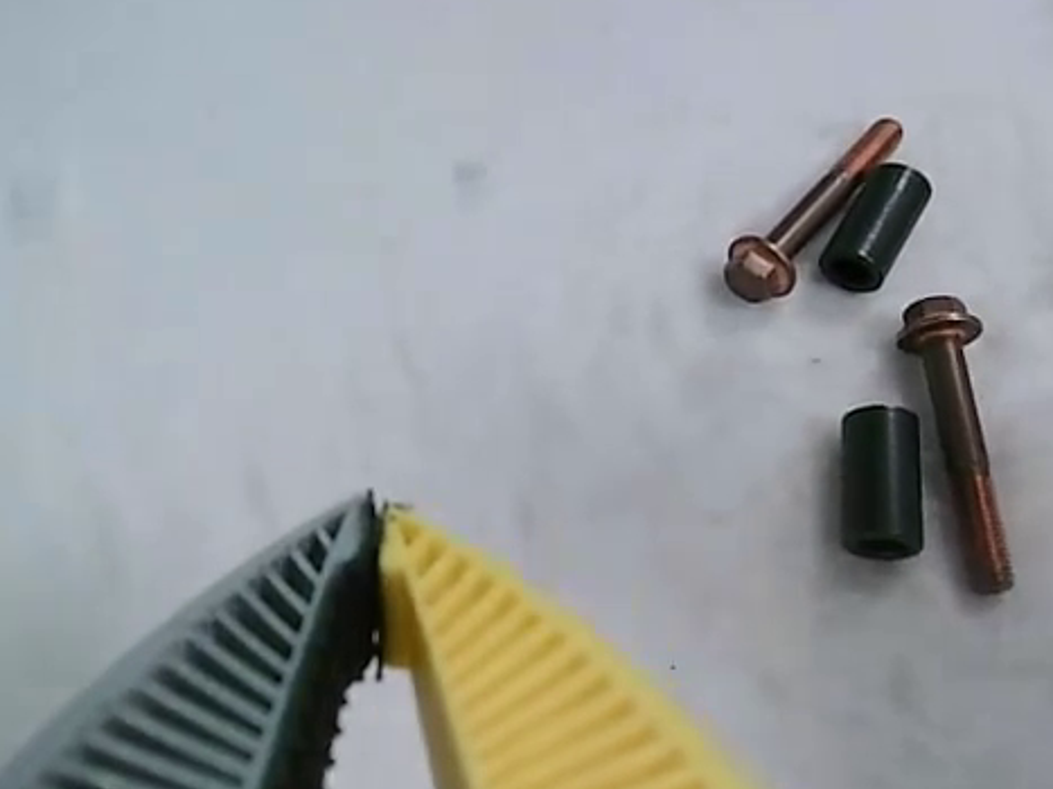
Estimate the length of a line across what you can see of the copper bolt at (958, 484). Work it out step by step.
Real size ≈ 7.2 cm
Opposite edges: (935, 296), (971, 589)
Apparent size = sqrt((971 - 935)^2 + (589 - 296)^2) = 295 px
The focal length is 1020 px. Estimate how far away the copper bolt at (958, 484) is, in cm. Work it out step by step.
Depth = focal length * real size / apparent size = 1020 * 7.2 / 295 = 24.9 cm
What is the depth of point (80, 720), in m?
0.089
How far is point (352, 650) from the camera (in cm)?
11.0
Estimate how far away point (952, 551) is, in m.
0.243
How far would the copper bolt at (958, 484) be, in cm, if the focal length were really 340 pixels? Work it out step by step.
Depth = focal length * real size / apparent size = 340 * 7.2 / 295 = 8.3 cm
